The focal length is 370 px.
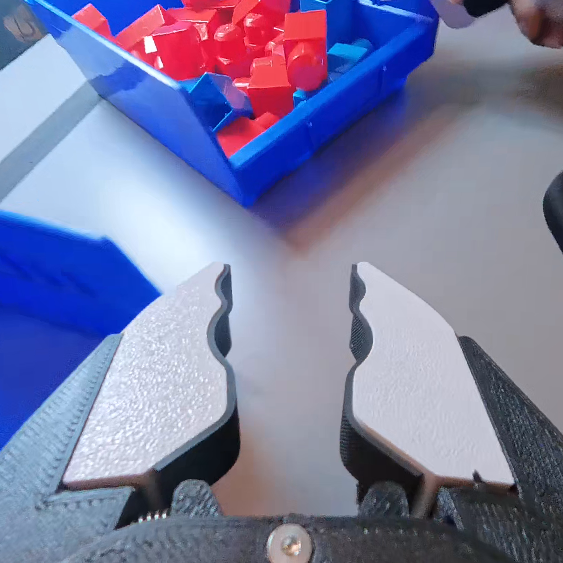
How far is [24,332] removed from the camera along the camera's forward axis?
260 mm

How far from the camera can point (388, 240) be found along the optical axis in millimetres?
249

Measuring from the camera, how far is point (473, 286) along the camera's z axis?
0.220m

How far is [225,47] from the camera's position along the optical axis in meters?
0.346

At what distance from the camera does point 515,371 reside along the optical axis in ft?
0.625

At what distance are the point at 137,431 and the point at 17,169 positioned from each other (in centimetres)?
39.4

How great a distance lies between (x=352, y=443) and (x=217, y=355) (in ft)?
0.119

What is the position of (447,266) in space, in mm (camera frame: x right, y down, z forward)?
(104, -9, 231)

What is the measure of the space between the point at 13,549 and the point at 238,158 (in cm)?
22.4

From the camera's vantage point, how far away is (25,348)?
9.96 inches

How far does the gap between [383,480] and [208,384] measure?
0.039m

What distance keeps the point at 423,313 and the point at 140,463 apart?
75 mm

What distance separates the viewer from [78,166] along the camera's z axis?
0.353 meters

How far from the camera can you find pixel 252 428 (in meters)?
0.200

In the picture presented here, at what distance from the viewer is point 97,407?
2.92 inches

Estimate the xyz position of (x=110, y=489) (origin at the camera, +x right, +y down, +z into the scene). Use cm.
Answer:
(-2.8, 3.4, 6.1)

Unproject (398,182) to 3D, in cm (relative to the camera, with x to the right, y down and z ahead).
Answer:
(8.7, -7.2, 27.4)
